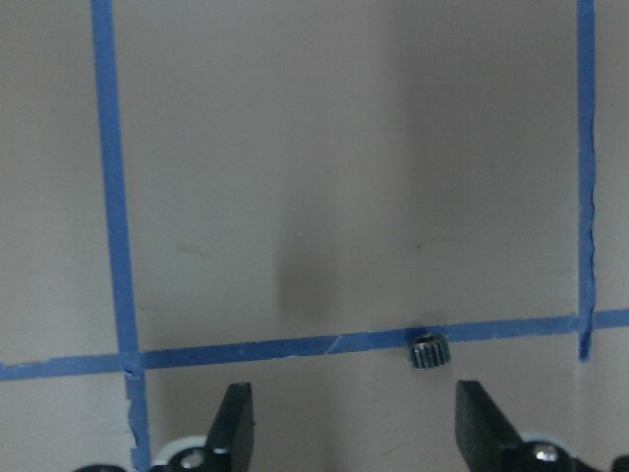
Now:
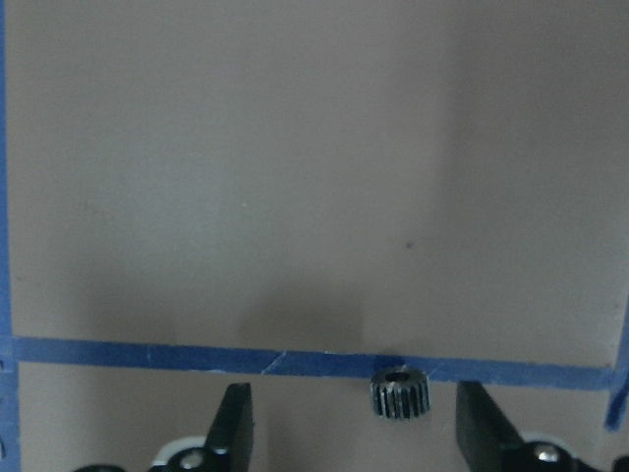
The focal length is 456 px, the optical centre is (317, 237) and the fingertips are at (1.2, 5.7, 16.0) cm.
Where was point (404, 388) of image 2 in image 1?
[432, 345]
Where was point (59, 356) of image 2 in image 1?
[175, 362]
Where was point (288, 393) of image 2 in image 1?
[346, 366]
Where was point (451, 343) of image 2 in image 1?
[459, 312]
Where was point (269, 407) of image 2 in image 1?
[331, 378]
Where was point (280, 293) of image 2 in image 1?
[331, 292]
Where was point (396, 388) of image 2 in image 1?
[426, 346]
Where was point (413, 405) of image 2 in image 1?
[440, 356]
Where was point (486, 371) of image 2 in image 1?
[486, 329]
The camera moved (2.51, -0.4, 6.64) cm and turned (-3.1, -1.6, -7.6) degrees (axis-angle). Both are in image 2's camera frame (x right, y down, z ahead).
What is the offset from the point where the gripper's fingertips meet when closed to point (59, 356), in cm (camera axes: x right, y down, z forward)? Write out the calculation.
Same point in image 1: (175, 362)
Lens distortion: small
Corrected for the turn = (175, 362) rotated by (3.1, 1.6, 7.6) degrees = (177, 316)
Shift in x = 177 - 59 = 118 px
Pixels from centre = 177 - 317 = -140 px
Depth = (focal length * move right - pixels from centre * move ahead) / shift = (456 * 2.51 - (-140) * 6.64) / 118 = (1144.56 - (-929.6)) / 118 = 2074.16 / 118 = 17.6 cm
Right of the camera = (x - centre x) * depth / focal length = (59 - 317) * 17.6 / 456 = -10.0 cm
Down from the camera = (y - centre y) * depth / focal length = (356 - 237) * 17.6 / 456 = 4.6 cm
Offset = (right, down, depth) - fingertips = (-10.0, 4.6, 17.6) - (1.2, 5.7, 16.0) = (-11.2, -1.1, 1.6) cm
If I closed now, would that point be between the fingertips? no
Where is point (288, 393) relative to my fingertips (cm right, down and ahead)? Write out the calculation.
Same point in image 1: (346, 366)
Lens distortion: small
Corrected for the turn = (346, 366) rotated by (3.1, 1.6, 7.6) degrees = (343, 343)
Shift in x = 343 - 288 = 55 px
Pixels from centre = 343 - 317 = 26 px
Depth = (focal length * move right - pixels from centre * move ahead) / shift = (456 * 2.51 - 26 * 6.64) / 55 = (1144.56 - 172.64) / 55 = 971.92 / 55 = 17.7 cm
Right of the camera = (x - centre x) * depth / focal length = (288 - 317) * 17.7 / 456 = -1.1 cm
Down from the camera = (y - centre y) * depth / focal length = (393 - 237) * 17.7 / 456 = 6.1 cm
Offset = (right, down, depth) - fingertips = (-1.1, 6.1, 17.7) - (1.2, 5.7, 16.0) = (-2.3, 0.4, 1.7) cm
If I closed now, would that point be between the fingertips? no
